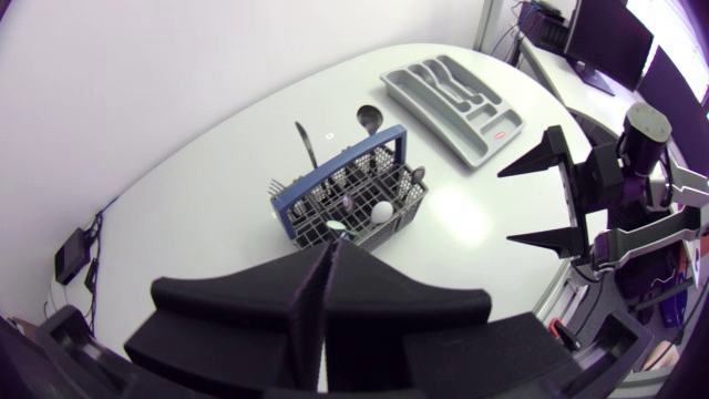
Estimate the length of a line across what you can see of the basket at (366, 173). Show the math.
True size ≈ 22.6 cm
Edges: (291, 241), (409, 168)
Size in pixels = √((409 - 291)² + (241 - 168)²) = 139 px
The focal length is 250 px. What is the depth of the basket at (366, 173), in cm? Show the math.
Depth = focal length · true size / size in pixels = 250 · 22.6 / 139 = 40.6 cm
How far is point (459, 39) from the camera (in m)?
1.072
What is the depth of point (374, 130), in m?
0.413
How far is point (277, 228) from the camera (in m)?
0.498
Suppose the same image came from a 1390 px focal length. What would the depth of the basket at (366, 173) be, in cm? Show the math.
Depth = focal length · true size / size in pixels = 1390 · 22.6 / 139 = 226.0 cm
